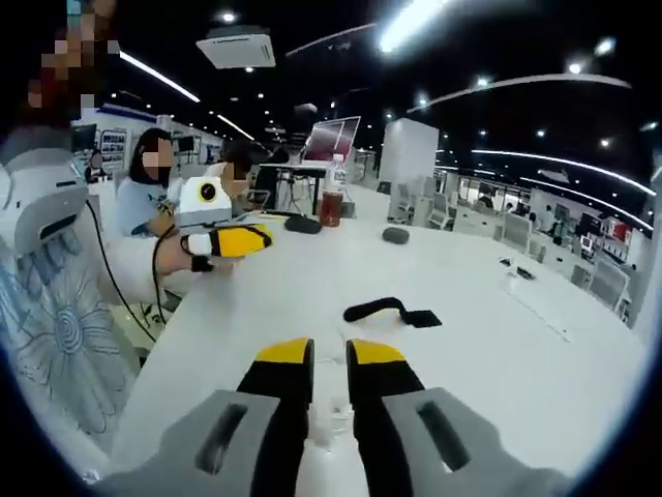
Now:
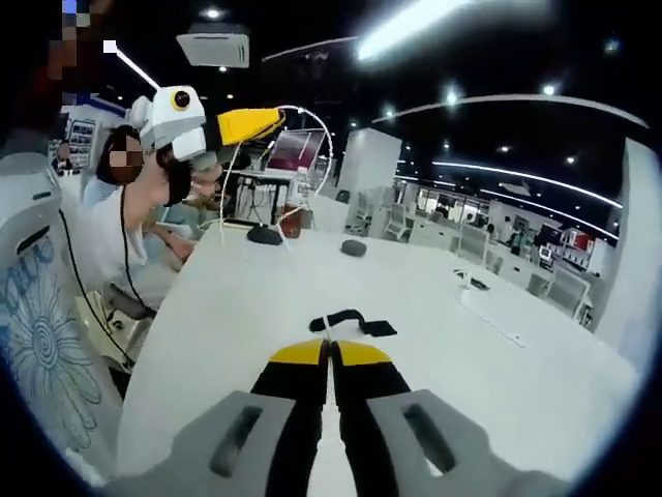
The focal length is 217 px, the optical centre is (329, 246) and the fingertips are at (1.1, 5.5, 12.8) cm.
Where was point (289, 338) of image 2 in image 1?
[320, 327]
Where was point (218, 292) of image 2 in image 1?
[249, 280]
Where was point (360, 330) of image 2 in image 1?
[401, 320]
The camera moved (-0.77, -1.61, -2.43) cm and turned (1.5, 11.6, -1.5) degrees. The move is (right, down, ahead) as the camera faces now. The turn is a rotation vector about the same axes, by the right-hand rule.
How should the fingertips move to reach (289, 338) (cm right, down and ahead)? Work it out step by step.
Match in image 1: (320, 327)
Lens distortion: too large to triangulate
Depth by eye ≈ 23.8 cm
Right of the camera ≈ -4.8 cm
Down from the camera ≈ 10.9 cm
From the fingertips = (right, down, depth) − fingertips = (-4.8, 10.9, 23.8) − (1.1, 5.5, 12.8) = (-5.9, 5.4, 11.0) cm
Would closing now pinch that exact spot? no
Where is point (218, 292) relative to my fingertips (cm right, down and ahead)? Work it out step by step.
Match in image 1: (249, 280)
Lens distortion: too large to triangulate
Depth by eye ≈ 28.6 cm
Right of the camera ≈ -16.4 cm
Down from the camera ≈ 6.8 cm
From the fingertips = (right, down, depth) − fingertips = (-16.4, 6.8, 28.6) − (1.1, 5.5, 12.8) = (-17.5, 1.3, 15.8) cm
Would closing now pinch that exact spot? no
